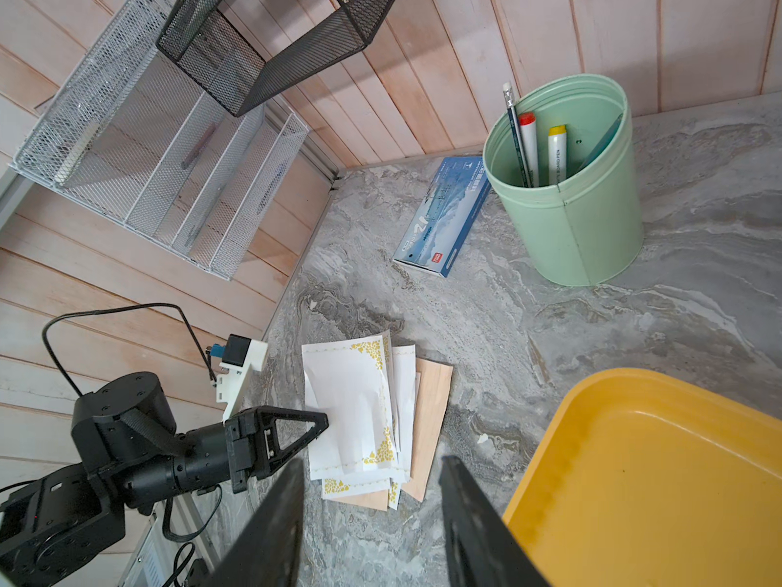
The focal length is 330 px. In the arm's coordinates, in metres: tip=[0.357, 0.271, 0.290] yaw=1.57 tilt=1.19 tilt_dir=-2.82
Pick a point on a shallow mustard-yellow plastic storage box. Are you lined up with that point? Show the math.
Shallow mustard-yellow plastic storage box: at (673, 487)
Where the gripper would land if it went straight down: (577, 517)
Gap right in the image ≈ 0.069 m
Gap up in the image ≈ 0.016 m
Image right, in the arm's axes = (cos(yaw), sin(yaw)) = (cos(1.57), sin(1.57)) = (0.001, 1.000)
Image up, in the arm's axes = (-sin(yaw), cos(yaw)) = (-1.000, 0.001)
Move = gap right × image right + gap up × image up = 0.069 × (0.001, 1.000) + 0.016 × (-1.000, 0.001) = (-0.016, 0.069) m
New position = tip + move = (0.357, 0.271) + (-0.016, 0.069) = (0.341, 0.340) m
Length of the move = √((-0.016)² + 0.069²) = 0.071 m
Lined up (within 0.02 m)? 0.071 ≥ 0.02, so no
